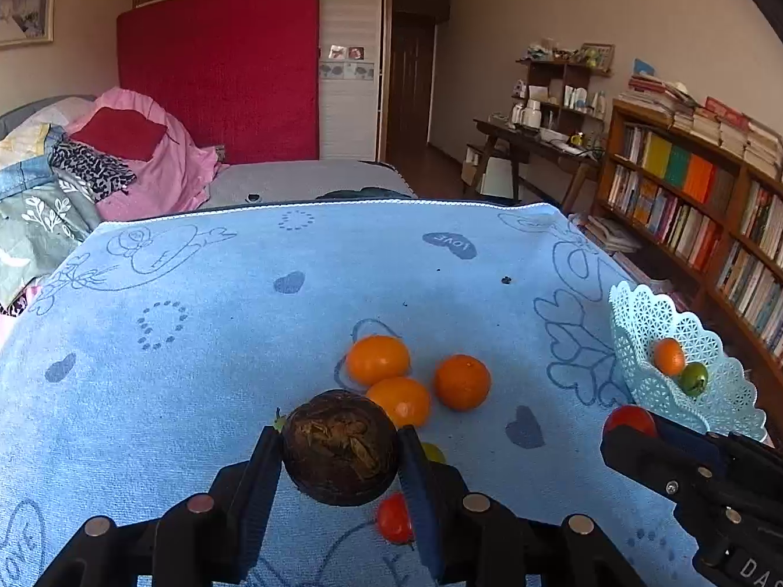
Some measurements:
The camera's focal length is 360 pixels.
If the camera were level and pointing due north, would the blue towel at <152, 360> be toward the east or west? west
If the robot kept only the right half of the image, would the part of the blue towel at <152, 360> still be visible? no
